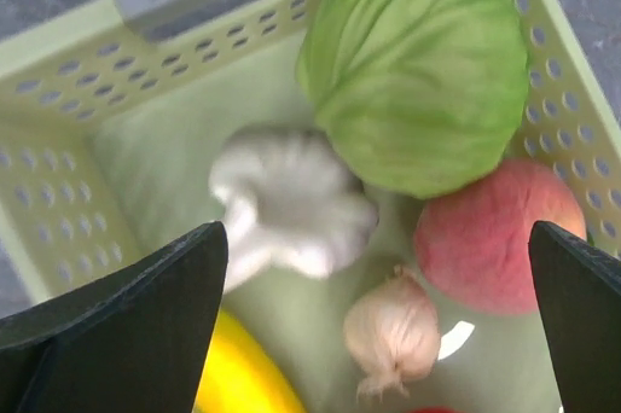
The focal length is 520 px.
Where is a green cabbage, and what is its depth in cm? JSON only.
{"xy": [410, 67], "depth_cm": 17.3}
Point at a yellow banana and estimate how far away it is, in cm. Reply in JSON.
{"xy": [247, 401], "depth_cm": 21.5}
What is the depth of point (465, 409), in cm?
26.9
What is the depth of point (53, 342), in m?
0.07
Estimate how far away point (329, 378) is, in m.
0.26
